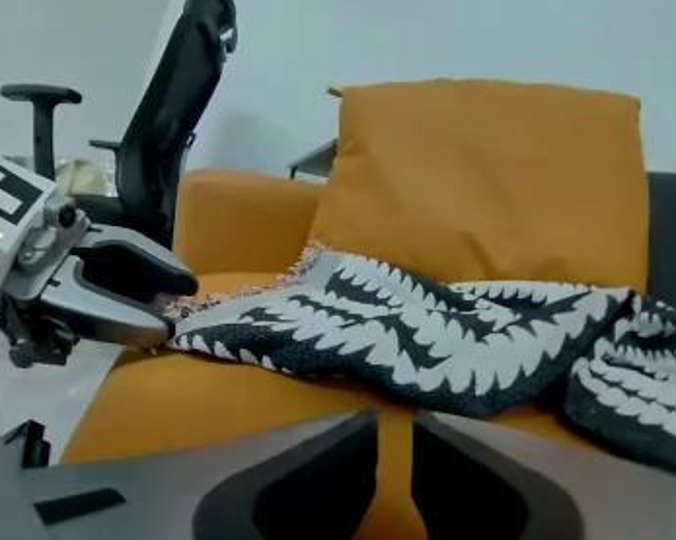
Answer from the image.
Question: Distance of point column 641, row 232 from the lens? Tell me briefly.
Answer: 270 millimetres from the camera.

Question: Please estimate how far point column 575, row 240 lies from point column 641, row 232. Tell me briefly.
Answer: Somewhere around 110 millimetres.

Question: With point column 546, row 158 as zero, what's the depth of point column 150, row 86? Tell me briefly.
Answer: By about 283 millimetres.

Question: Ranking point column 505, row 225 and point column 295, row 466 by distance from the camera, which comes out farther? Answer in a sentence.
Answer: Point column 505, row 225 is deeper.

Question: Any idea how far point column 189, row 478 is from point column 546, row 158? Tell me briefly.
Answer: 472 millimetres or so.

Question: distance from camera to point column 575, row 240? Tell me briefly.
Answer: 304 millimetres from the camera.

